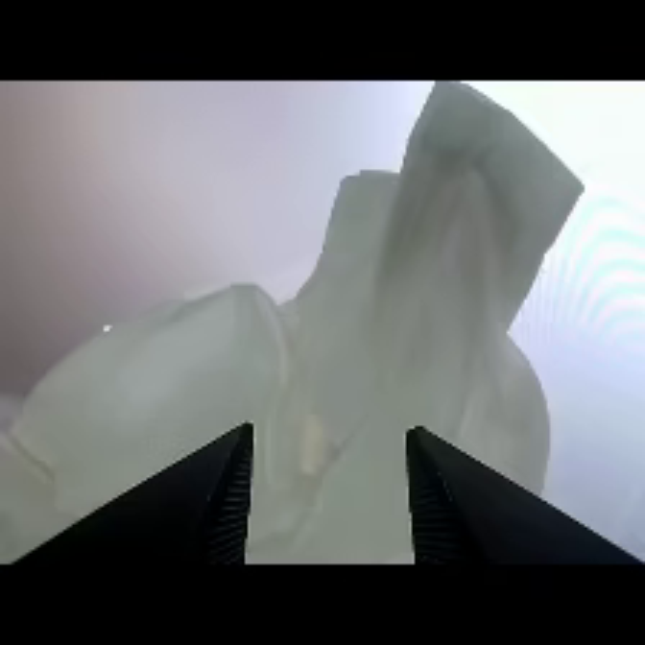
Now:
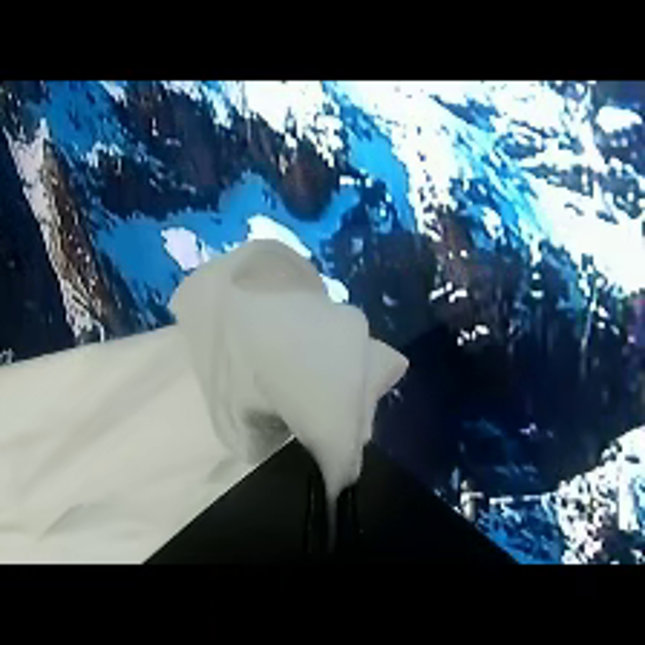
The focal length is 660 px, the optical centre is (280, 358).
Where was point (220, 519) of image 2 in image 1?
on the gripper
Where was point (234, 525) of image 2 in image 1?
on the gripper
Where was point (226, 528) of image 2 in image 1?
on the gripper
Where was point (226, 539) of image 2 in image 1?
on the gripper
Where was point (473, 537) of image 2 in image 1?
on the gripper
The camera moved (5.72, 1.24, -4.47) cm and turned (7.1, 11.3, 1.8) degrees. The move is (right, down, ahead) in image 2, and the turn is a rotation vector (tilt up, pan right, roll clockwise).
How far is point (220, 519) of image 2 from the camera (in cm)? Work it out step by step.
In image 1: it moves with the camera, so can't triangulate
Depth ≈ 11.6 cm
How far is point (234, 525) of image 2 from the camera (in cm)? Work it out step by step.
In image 1: it moves with the camera, so can't triangulate
Depth ≈ 11.4 cm
